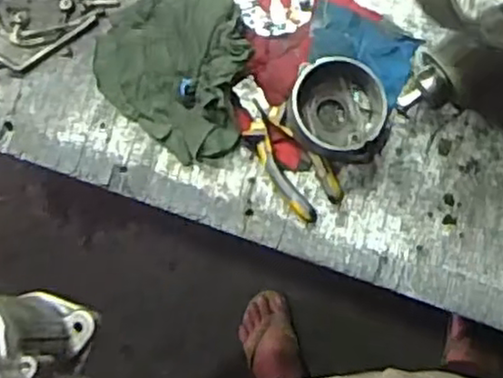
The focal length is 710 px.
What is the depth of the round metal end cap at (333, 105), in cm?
63.1
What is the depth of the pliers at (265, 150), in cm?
65.0
